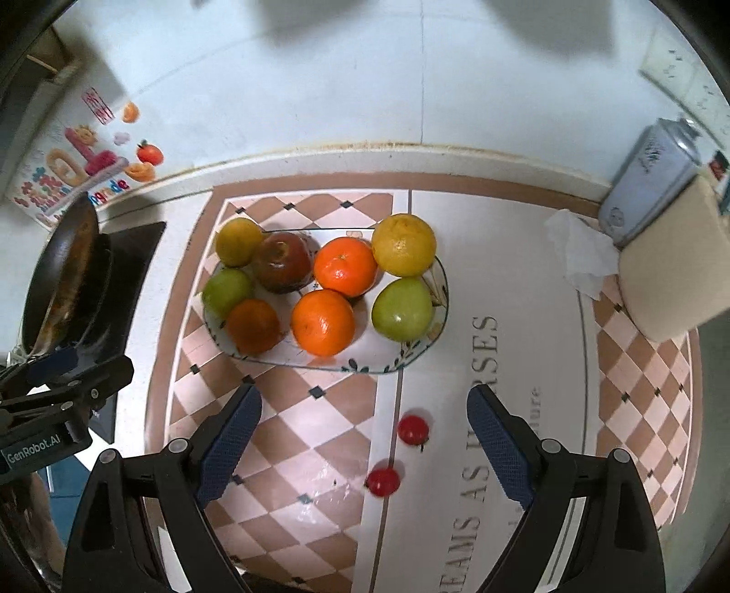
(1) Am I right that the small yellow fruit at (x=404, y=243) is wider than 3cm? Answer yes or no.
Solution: Yes.
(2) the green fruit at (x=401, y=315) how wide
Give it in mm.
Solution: Around 55mm.
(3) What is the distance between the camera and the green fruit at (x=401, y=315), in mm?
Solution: Around 241mm.
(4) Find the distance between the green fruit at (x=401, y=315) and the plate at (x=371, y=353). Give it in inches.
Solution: Around 2.2in.
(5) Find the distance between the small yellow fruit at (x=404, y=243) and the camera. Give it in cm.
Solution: Around 23.9cm.
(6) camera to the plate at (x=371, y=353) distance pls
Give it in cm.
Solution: Around 27.3cm.
